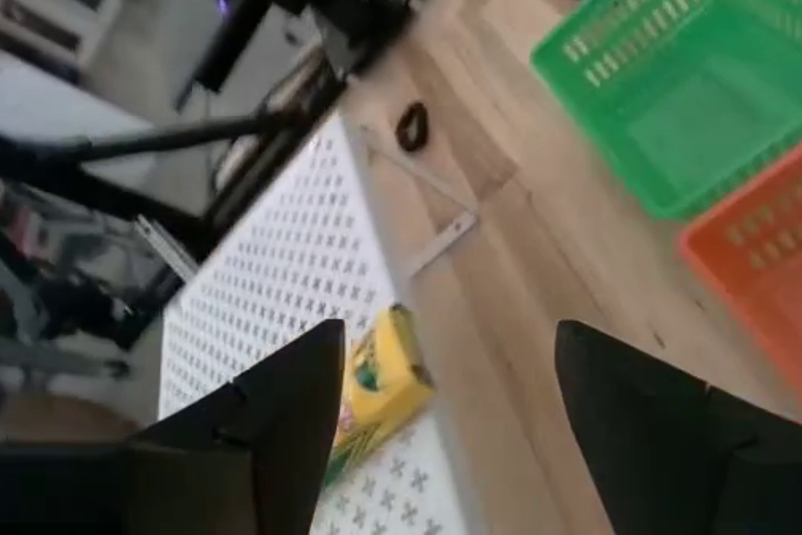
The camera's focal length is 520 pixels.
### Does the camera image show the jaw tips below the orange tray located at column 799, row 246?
Yes.

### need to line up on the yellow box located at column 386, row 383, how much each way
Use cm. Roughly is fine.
2 cm left, 5 cm down.

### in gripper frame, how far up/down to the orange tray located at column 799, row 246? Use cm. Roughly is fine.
2 cm down.

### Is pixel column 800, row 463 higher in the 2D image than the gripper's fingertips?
No.

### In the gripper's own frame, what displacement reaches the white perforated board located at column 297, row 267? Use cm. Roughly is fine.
7 cm left, 5 cm down, 16 cm forward.

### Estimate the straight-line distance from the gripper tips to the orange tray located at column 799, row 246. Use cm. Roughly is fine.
21 cm.

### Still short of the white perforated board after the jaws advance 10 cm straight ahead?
Yes.

